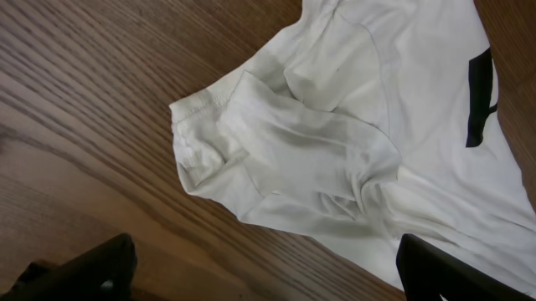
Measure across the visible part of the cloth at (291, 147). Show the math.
Physical size ≈ 31.1 cm
Edges: (173, 147), (508, 147)
Size in pixels = 508 − 173 = 335 px
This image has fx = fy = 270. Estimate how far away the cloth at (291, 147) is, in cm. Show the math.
Distance = focal length × physical size ÷ size in pixels = 270 × 31.1 ÷ 335 = 25.1 cm
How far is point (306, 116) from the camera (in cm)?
22.2
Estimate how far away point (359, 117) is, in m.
0.23
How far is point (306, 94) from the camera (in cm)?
21.3
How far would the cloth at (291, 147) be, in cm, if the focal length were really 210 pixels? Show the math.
Distance = focal length × physical size ÷ size in pixels = 210 × 31.1 ÷ 335 = 19.5 cm
